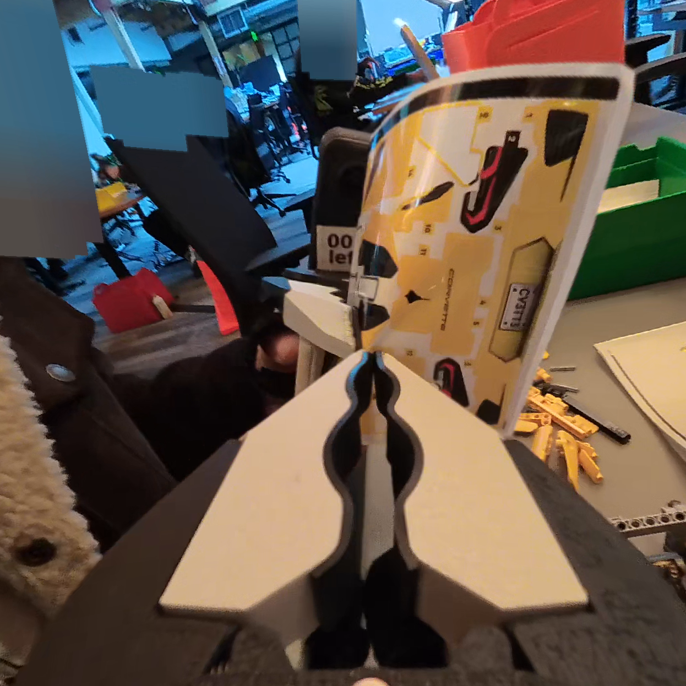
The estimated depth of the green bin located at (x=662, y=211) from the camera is 44.8 centimetres.
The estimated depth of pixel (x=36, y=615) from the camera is 20.0 centimetres.
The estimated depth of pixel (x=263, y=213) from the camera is 501.6 centimetres.
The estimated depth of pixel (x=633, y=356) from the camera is 40.6 centimetres.
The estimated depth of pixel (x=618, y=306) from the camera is 48.5 centimetres.
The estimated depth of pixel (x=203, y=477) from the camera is 8.6 centimetres.
